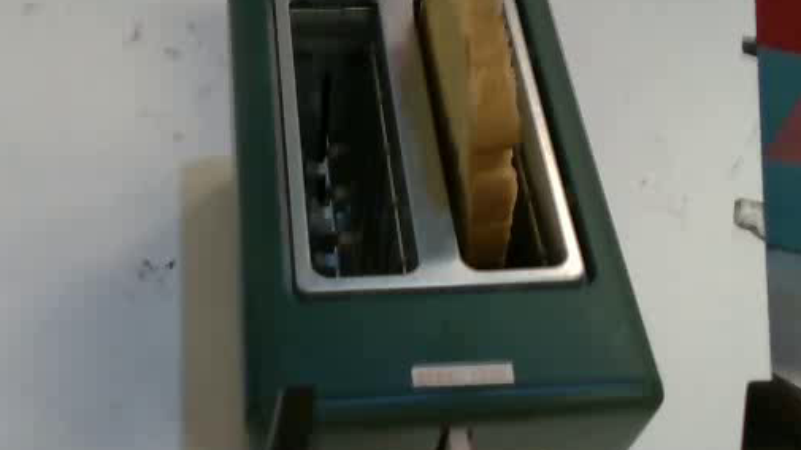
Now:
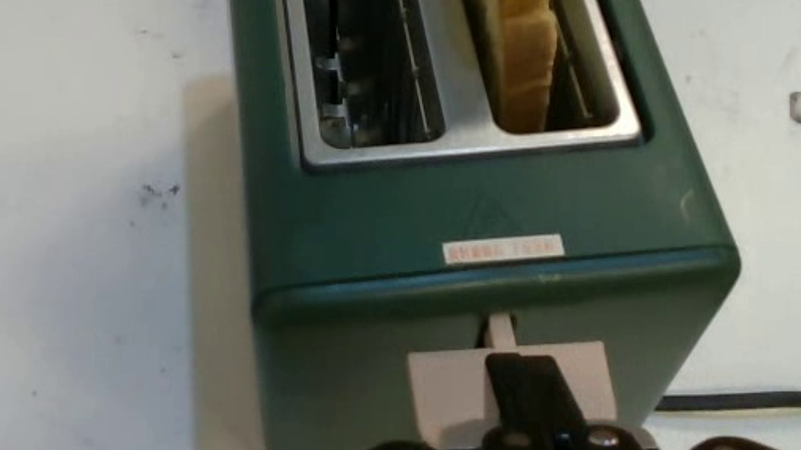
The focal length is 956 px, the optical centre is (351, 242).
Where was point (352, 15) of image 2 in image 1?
[342, 126]
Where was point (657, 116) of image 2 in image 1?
[599, 259]
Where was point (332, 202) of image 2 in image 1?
[319, 325]
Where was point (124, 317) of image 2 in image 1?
[120, 385]
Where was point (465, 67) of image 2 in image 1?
[438, 207]
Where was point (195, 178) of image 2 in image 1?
[191, 255]
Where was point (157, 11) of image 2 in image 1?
[162, 94]
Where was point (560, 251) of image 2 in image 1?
[511, 379]
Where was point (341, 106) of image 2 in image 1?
[328, 208]
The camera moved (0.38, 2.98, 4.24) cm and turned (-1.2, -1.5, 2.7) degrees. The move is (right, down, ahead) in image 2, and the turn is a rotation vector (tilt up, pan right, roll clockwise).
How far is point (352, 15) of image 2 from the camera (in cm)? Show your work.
In image 1: (342, 126)
Lens distortion: small
Without the rotation = (342, 126) rotated by (1.2, 1.5, -2.7) degrees = (361, 106)
Shift in y = 106 - 15 = 91 px
Pixels from centre = 106 - 242 = -136 px
Depth = (focal length × move down - pixels from centre × move ahead) / shift = (956 × 2.98 - (-136) × 4.24) / 91 = (2848.88 - (-576.64)) / 91 = 3425.52 / 91 = 37.6 cm
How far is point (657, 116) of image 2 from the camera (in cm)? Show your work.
In image 1: (599, 259)
Lens distortion: small
Without the rotation = (599, 259) rotated by (1.2, 1.5, -2.7) degrees = (626, 227)
Shift in y = 227 - 116 = 111 px
Pixels from centre = 227 - 242 = -15 px
Depth = (focal length × move down - pixels from centre × move ahead) / shift = (956 × 2.98 - (-15) × 4.24) / 111 = (2848.88 - (-63.6)) / 111 = 2912.48 / 111 = 26.2 cm
